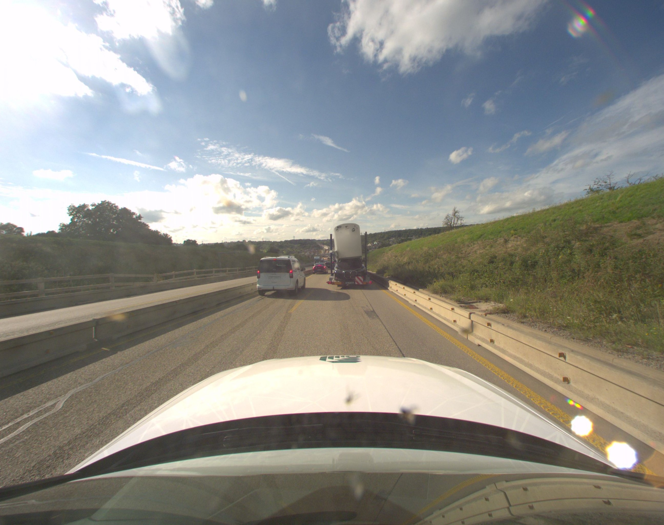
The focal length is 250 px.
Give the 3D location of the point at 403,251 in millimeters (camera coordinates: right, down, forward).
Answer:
(13271, -1927, 49264)

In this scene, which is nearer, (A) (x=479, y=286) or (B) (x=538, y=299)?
(B) (x=538, y=299)

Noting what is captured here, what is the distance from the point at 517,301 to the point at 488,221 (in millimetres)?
30475

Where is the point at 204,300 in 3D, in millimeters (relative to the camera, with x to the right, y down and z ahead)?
(-4512, 1332, 8500)

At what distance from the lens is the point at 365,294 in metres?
11.2

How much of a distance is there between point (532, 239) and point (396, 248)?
48.1m

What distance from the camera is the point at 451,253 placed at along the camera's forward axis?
26.6 m

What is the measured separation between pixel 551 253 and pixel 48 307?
69.7 feet

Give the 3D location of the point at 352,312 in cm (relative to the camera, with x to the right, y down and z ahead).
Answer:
(48, 152, 740)

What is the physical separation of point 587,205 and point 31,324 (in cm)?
2854

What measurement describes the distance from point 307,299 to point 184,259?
269 ft

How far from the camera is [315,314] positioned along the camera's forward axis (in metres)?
7.34

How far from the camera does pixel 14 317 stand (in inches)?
325

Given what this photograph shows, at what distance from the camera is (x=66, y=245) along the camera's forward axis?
4739cm

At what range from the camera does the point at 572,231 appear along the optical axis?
44.5 feet

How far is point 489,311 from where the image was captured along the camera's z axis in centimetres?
660

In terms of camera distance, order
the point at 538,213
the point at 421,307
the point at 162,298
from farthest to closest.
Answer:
the point at 538,213, the point at 162,298, the point at 421,307

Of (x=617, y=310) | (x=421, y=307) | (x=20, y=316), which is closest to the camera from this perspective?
(x=617, y=310)

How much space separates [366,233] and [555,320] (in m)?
12.5

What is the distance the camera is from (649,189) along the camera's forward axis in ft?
46.4

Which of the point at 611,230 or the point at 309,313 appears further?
the point at 611,230

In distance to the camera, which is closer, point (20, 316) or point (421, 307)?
point (421, 307)

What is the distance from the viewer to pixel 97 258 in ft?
163
